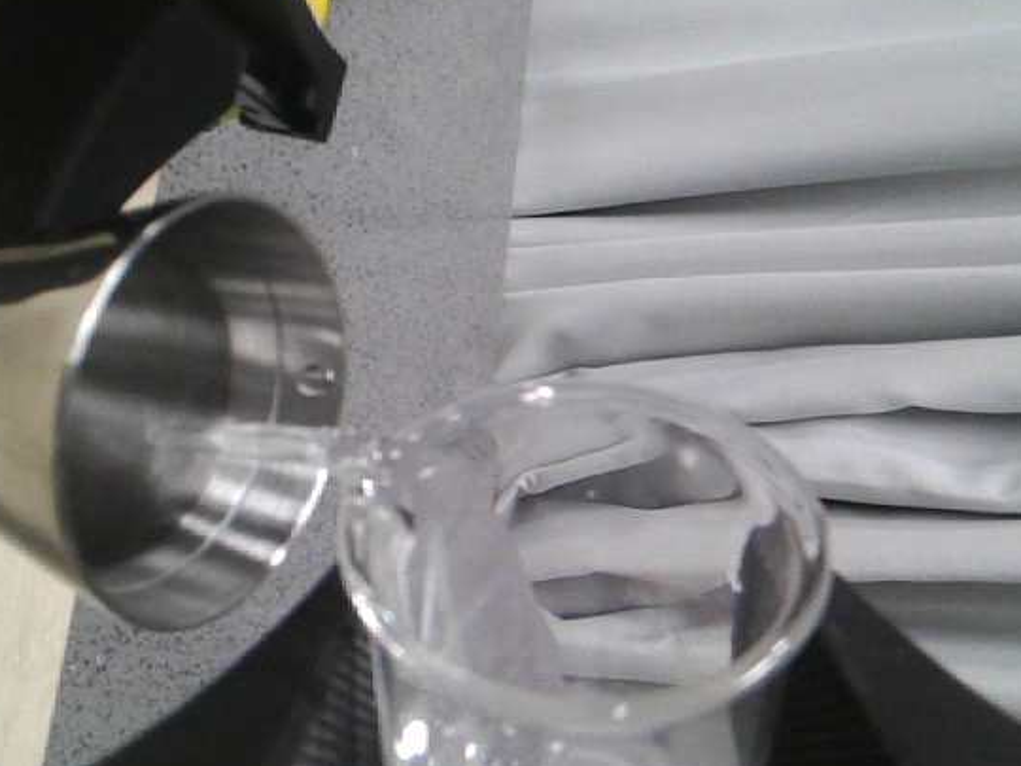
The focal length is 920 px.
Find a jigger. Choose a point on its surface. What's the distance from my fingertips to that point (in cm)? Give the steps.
Where the fingertips would meet: pixel (590, 600), depth ≈ 11.7 cm
Jigger: pixel (190, 316), depth ≈ 10.4 cm
Forward = object depth - fingertip depth = 10.4 - 11.7 = -1.3 cm
Right of the fingertips ≈ -4.5 cm
Down from the fingertips ≈ -3.5 cm
Straight-line distance = sqrt(forward^2 + right^2 + down^2) = sqrt((-1.3)^2 + (-4.5)^2 + (-3.5)^2) = 5.8 cm
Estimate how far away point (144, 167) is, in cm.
13.3
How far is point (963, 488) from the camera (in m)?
0.494
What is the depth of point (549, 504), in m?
0.119
